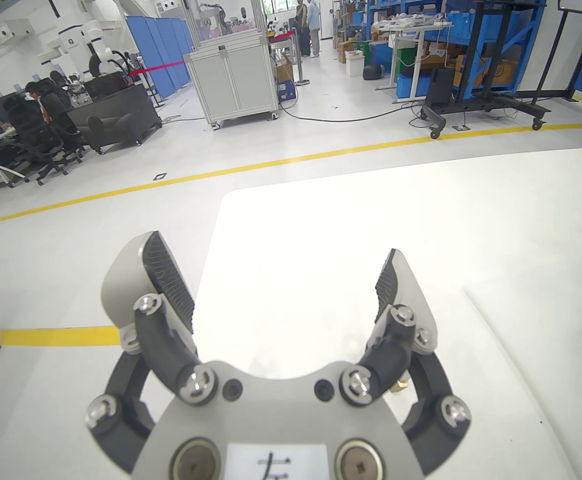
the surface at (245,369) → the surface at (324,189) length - 33.2 centimeters
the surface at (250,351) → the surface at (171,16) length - 770.3 centimeters
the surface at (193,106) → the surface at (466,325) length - 510.7 centimeters
